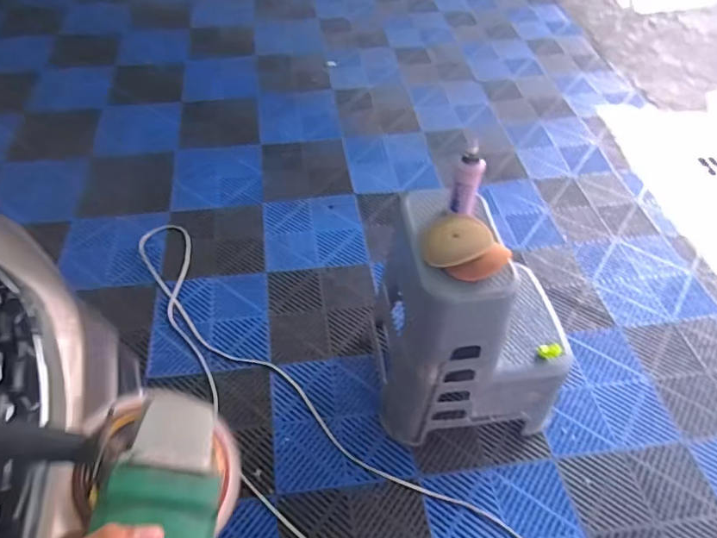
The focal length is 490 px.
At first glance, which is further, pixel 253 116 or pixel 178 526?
pixel 253 116

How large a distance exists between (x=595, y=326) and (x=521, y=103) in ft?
4.320

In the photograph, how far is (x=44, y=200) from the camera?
2.230 meters

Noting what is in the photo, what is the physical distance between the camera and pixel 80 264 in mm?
1766

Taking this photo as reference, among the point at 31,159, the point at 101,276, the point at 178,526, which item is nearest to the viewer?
the point at 178,526

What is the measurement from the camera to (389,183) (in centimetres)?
217.8

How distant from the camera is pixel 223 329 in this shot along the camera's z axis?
5.384ft

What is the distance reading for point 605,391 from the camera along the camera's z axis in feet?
5.104

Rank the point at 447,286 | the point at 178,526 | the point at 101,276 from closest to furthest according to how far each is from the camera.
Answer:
1. the point at 178,526
2. the point at 447,286
3. the point at 101,276

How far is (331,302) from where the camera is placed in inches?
67.79

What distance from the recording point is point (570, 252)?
6.226 feet

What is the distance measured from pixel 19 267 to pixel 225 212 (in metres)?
1.219

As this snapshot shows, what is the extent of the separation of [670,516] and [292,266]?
135.2cm

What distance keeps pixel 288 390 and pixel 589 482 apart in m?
0.891

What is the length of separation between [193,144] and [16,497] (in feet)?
6.474

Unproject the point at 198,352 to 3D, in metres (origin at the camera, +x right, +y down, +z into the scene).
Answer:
(-0.523, 0.271, 1.570)

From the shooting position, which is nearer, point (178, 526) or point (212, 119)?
point (178, 526)

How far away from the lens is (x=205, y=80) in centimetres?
264.1

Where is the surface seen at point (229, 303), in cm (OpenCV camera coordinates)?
(-45.9, 12.4, 171.4)

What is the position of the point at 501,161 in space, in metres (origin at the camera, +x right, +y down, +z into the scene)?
(0.660, -0.501, 2.330)

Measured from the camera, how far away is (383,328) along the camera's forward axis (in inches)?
57.89

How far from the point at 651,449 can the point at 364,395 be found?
833 millimetres

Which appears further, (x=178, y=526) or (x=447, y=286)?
(x=447, y=286)
